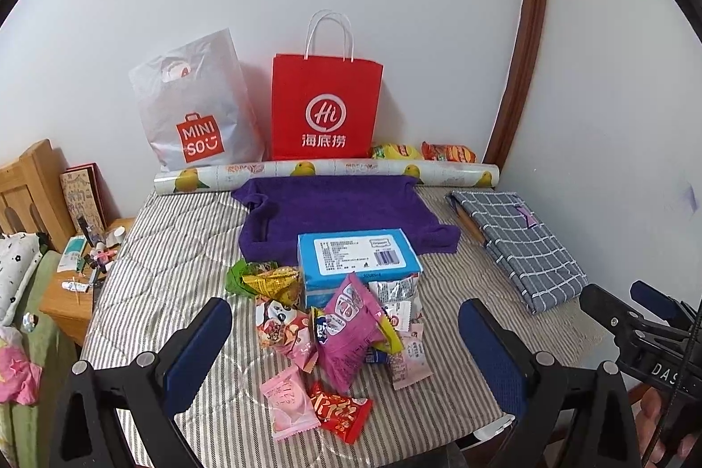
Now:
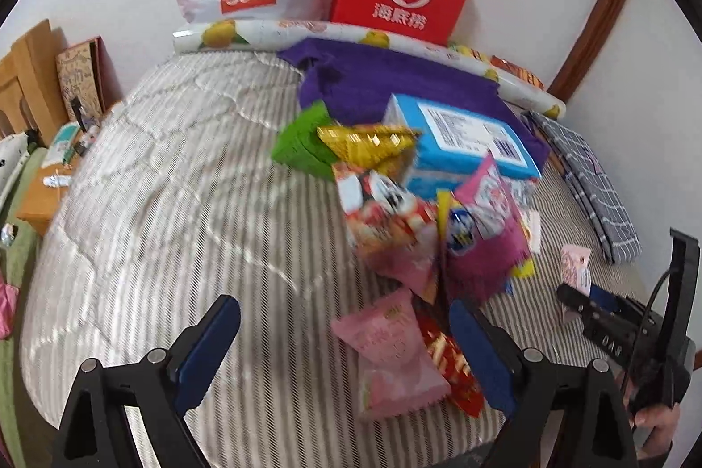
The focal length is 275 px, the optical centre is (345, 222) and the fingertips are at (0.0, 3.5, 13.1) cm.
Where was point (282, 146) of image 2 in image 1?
[229, 282]
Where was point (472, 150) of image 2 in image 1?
[349, 268]
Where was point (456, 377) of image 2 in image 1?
[329, 417]
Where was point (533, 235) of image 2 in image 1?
[402, 319]
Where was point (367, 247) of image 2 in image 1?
[267, 345]
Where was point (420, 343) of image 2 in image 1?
[305, 396]
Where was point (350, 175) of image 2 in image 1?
[261, 303]
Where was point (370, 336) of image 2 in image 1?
[276, 393]
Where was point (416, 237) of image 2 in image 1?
[299, 336]
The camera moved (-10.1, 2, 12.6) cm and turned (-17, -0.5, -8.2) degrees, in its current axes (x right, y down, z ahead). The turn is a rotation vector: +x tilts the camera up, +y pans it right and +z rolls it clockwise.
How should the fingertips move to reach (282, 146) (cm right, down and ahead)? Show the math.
In image 1: (229, 282)
Lens distortion: too large to triangulate
Depth ~ 21.5 cm
Right of the camera ~ -5.1 cm
Down from the camera ~ -6.2 cm
From the fingertips = (right, down, depth) - fingertips = (-5.1, -6.2, 21.5) - (0.0, 3.5, 13.1) = (-5.1, -9.7, 8.4) cm
If I closed now, would that point be between the fingertips? no
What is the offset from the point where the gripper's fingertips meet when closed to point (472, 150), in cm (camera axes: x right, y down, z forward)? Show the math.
In image 1: (349, 268)
Lens distortion: too large to triangulate
Depth ~ 21.1 cm
Right of the camera ~ 10.9 cm
Down from the camera ~ -6.1 cm
From the fingertips = (right, down, depth) - fingertips = (10.9, -6.1, 21.1) - (0.0, 3.5, 13.1) = (10.9, -9.6, 8.0) cm
If I closed now, would that point be between the fingertips? no
